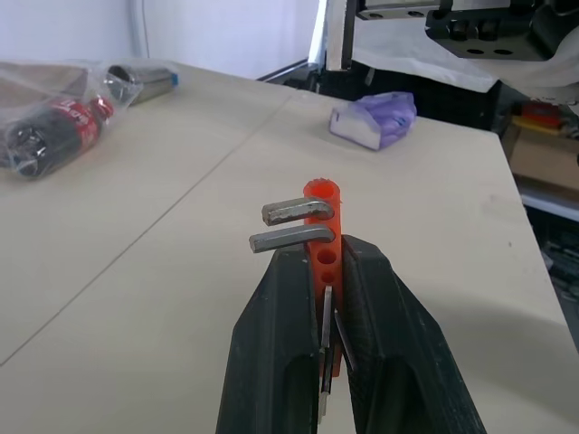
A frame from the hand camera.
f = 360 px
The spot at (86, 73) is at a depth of 45.4 cm.
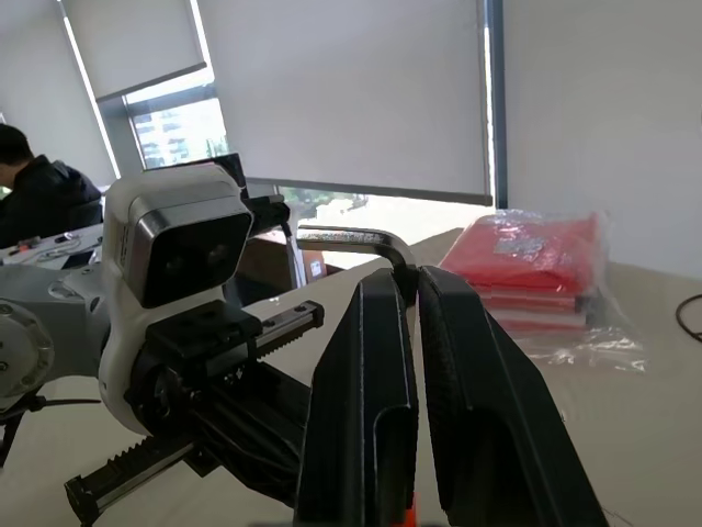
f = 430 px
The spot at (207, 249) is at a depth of 16.1 cm.
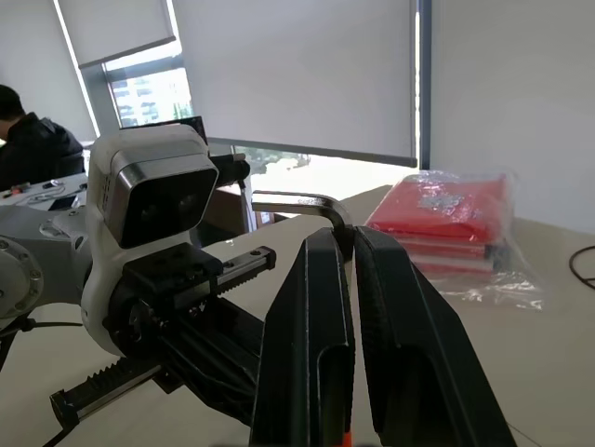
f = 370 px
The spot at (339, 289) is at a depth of 6.8 cm.
